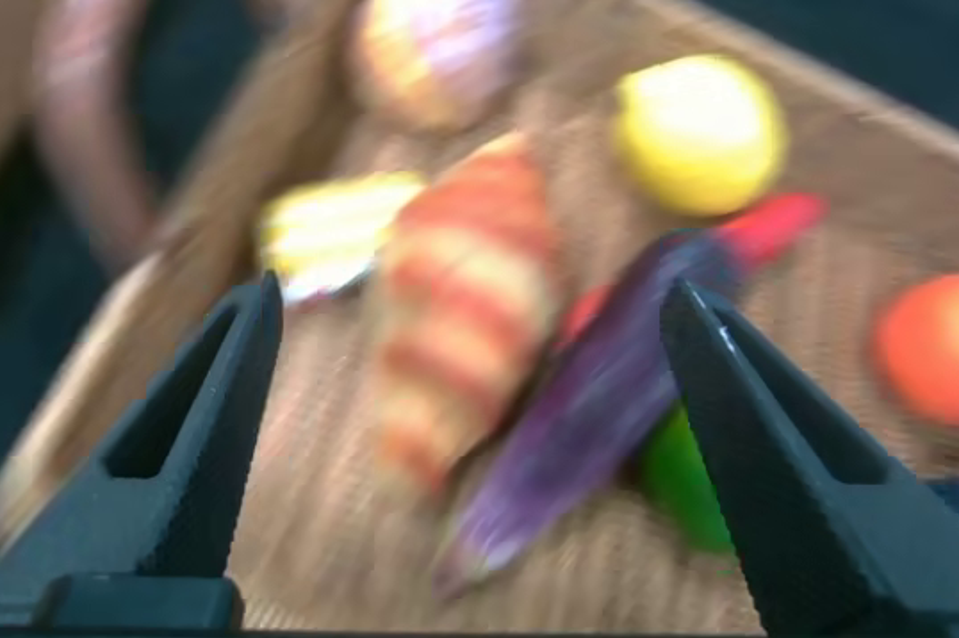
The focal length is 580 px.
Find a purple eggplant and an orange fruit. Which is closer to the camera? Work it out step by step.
Purple eggplant: at (592, 419), depth ≈ 20.8 cm
Orange fruit: at (943, 348), depth ≈ 26.3 cm
Comparison: 20.8 < 26.3
Closer to the camera: purple eggplant
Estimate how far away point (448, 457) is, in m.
0.215
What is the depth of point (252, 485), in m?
0.225
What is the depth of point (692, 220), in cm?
30.2
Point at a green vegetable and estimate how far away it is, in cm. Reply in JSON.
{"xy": [683, 482], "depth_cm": 21.8}
